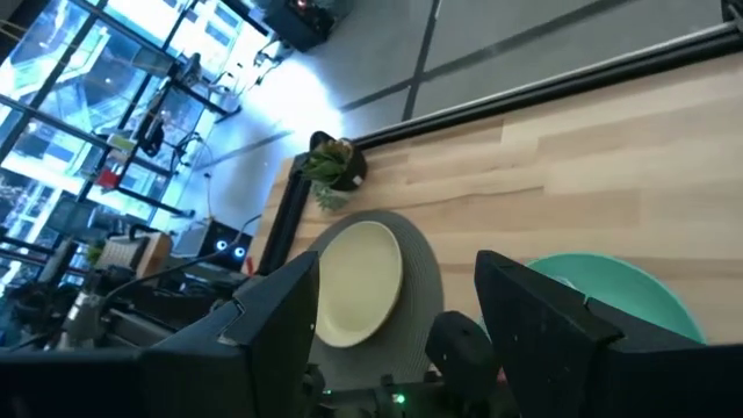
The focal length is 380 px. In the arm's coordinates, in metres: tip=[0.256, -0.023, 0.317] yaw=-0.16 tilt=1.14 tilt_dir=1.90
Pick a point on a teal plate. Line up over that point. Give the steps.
Teal plate: at (601, 276)
Where the gripper would land: (676, 386)
Error right in the picture ≈ -0.022 m
Error up in the picture ≈ 0.097 m
Picture right, in the arm's axes = (cos(yaw), sin(yaw)) = (cos(-0.16), sin(-0.16)) = (0.987, -0.159)
Picture up, in the arm's axes = (-sin(yaw), cos(yaw)) = (0.159, 0.987)
Move = error right * picture right + error up * picture up = -0.022 * (0.987, -0.159) + 0.097 * (0.159, 0.987) = (-0.006, 0.099) m
Target = tip + move = (0.256, -0.023) + (-0.006, 0.099) = (0.250, 0.076) m
Distance to move = sqrt((-0.006)^2 + 0.099^2) = 0.099 m
Lined up already (within 0.02 m)? 0.099 >= 0.02, so no
